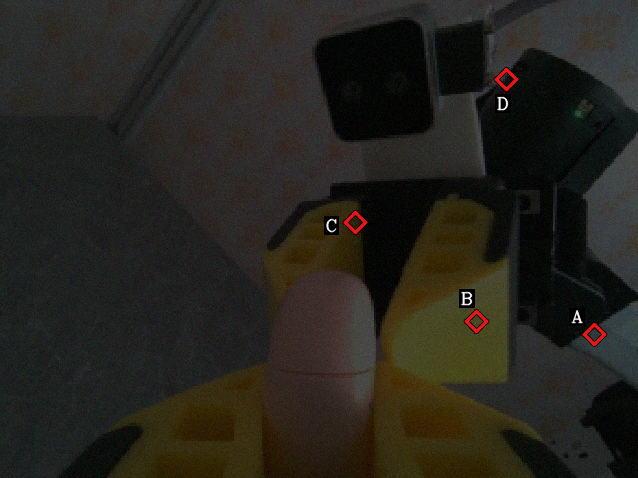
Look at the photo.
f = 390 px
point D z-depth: 207 millimetres
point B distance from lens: 97 millimetres
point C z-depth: 146 millimetres
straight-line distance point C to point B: 61 millimetres
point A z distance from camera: 253 millimetres
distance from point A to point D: 174 millimetres
